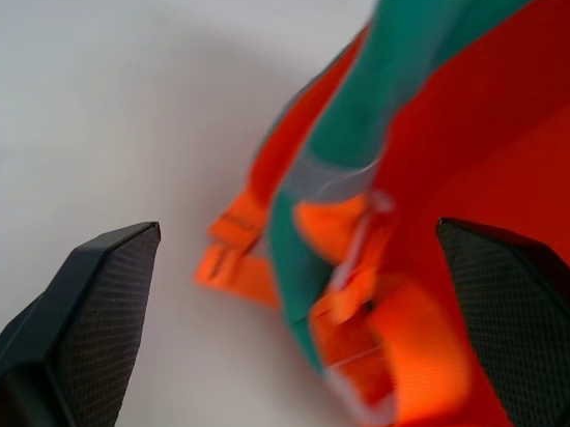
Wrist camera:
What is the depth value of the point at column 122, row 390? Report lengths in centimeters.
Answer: About 7.7 centimeters
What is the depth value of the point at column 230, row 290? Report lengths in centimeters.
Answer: About 18.8 centimeters
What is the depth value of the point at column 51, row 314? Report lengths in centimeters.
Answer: About 5.9 centimeters
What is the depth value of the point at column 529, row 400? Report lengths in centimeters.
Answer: About 7.1 centimeters
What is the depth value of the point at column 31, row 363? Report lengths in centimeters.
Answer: About 5.3 centimeters
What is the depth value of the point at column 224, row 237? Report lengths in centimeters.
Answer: About 20.1 centimeters
